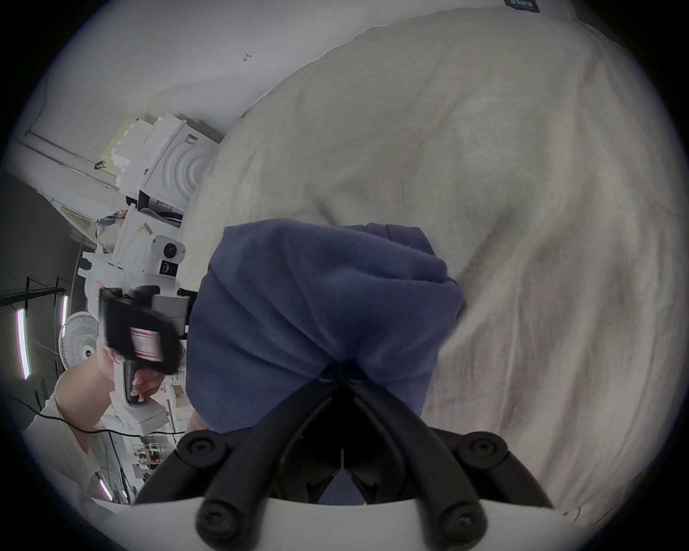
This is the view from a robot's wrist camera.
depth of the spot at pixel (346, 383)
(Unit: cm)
8.3 centimeters
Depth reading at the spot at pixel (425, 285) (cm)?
9.5 centimeters
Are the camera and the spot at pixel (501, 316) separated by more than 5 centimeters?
yes
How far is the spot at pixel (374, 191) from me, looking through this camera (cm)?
14.2 centimeters
